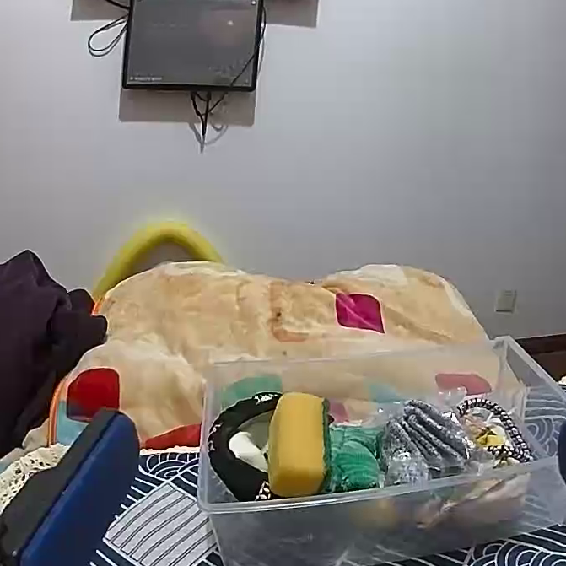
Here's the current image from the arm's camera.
If the grey scrubber tows the yellow-and-green sponge behind it, which way is the pair heading in the image, right or left? -> Right
Which side of the grey scrubber needs a block so the yellow-and-green sponge can't slide sideways into it, right or left, from the camera's view? -> Left
